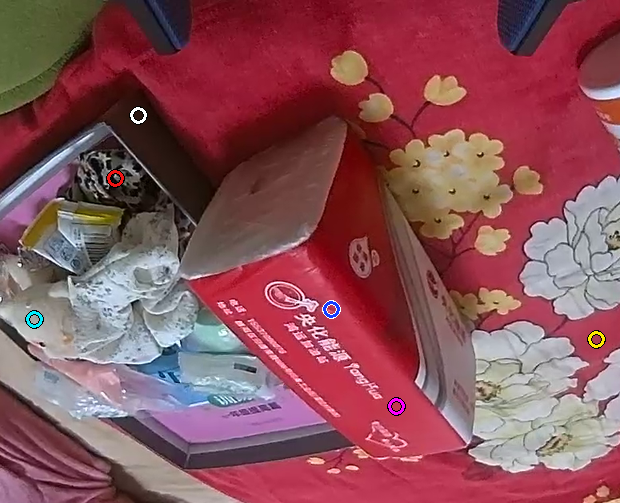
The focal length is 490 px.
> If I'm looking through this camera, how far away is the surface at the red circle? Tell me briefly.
Its depth is about 0.244m.
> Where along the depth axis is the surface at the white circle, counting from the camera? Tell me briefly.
0.227m or so.
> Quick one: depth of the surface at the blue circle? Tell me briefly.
Maybe 0.195m.
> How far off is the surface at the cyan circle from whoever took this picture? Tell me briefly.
That's 0.247m.
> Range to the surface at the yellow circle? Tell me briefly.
Maybe 0.311m.
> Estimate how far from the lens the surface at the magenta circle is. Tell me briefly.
Around 0.238m.
